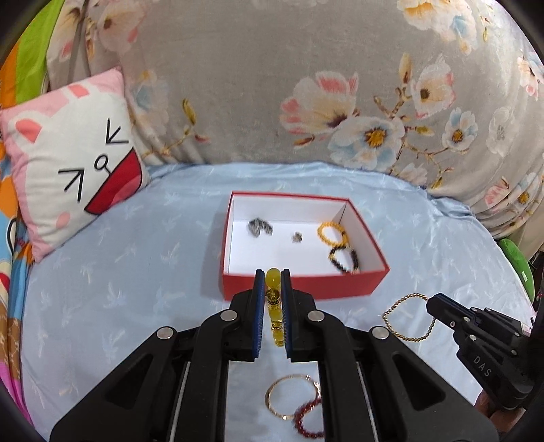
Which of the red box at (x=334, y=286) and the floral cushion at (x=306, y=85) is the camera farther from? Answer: the floral cushion
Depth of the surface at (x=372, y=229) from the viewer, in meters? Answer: 0.426m
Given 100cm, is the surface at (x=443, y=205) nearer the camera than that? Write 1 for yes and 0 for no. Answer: 1
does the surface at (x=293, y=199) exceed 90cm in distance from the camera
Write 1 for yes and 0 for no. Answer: 0
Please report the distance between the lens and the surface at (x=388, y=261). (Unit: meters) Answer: 0.362m
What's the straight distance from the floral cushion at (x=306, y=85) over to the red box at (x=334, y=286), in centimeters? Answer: 41.2cm
